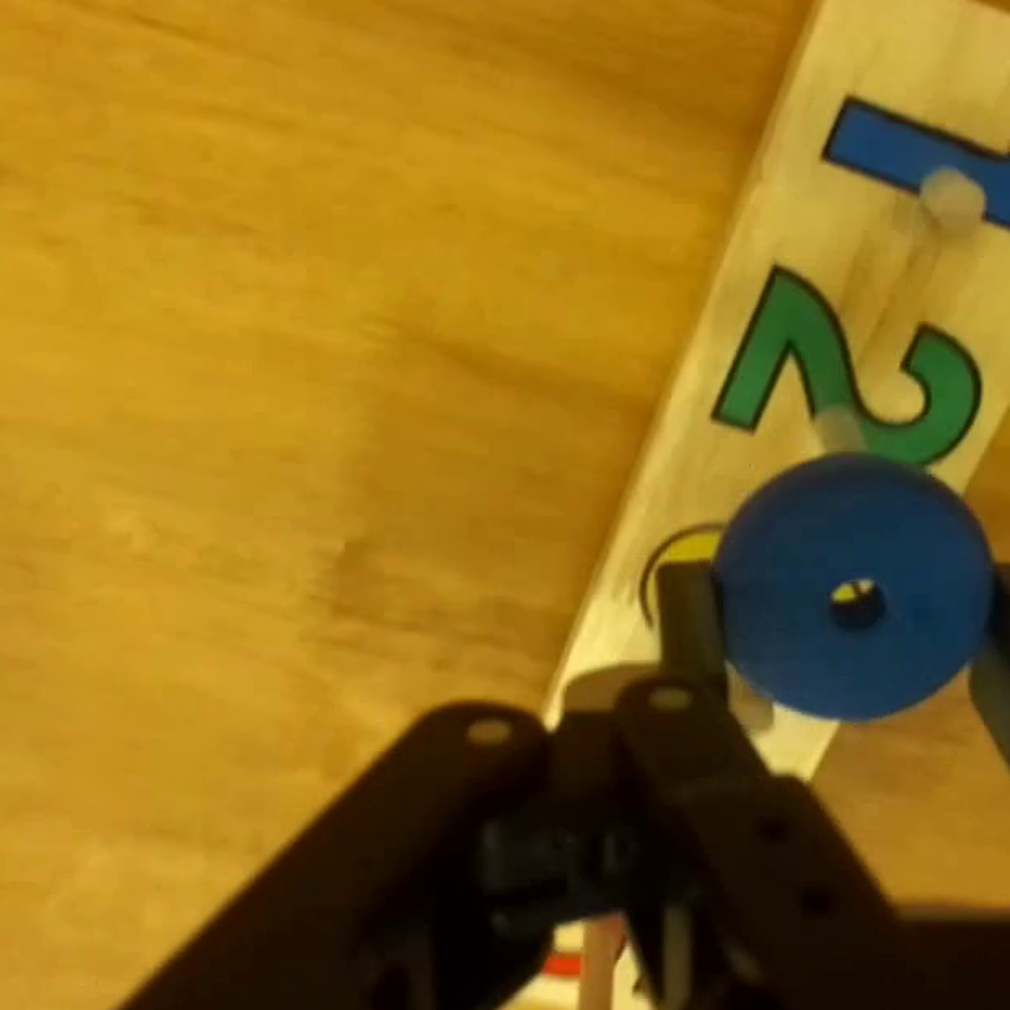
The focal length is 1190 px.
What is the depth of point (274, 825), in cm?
25.5
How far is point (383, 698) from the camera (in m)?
0.24
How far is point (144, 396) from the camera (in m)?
0.21
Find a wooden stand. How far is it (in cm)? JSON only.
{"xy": [908, 41], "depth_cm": 17.9}
